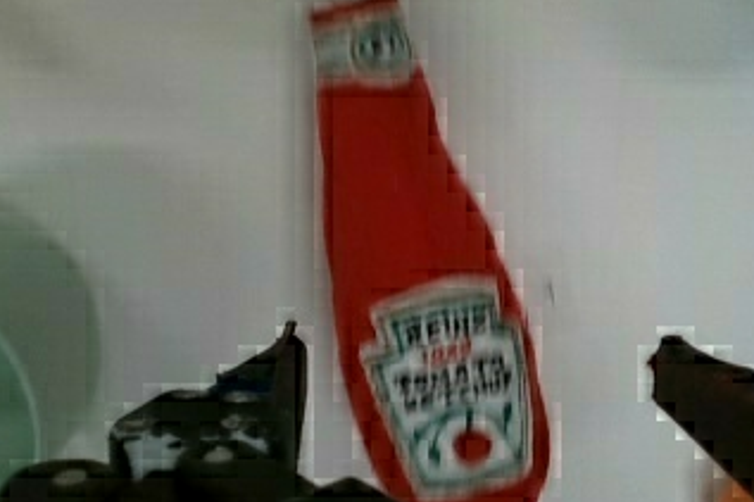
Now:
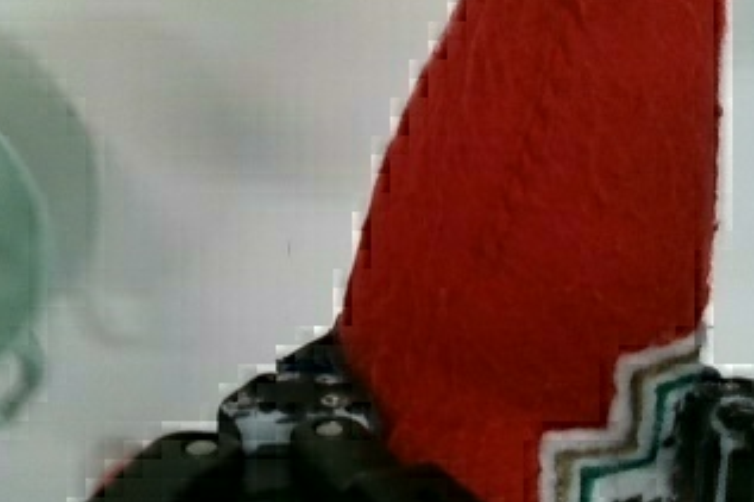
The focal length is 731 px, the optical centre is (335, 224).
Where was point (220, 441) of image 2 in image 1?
on the gripper
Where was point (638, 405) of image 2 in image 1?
moved
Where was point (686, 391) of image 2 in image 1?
on the gripper
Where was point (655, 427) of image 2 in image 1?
moved
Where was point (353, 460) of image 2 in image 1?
on the gripper
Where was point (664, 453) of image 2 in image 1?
moved
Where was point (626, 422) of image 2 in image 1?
moved
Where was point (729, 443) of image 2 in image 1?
on the gripper
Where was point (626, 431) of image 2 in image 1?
moved
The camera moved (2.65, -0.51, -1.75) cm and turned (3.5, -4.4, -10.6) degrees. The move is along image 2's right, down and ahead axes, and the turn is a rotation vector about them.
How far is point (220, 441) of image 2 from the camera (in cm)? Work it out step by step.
In image 1: it moves with the camera, so can't triangulate
Estimated depth ≈ 10.5 cm
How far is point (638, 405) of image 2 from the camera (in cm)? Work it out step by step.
In image 1: it moved, so can't triangulate
Estimated depth ≈ 12.1 cm
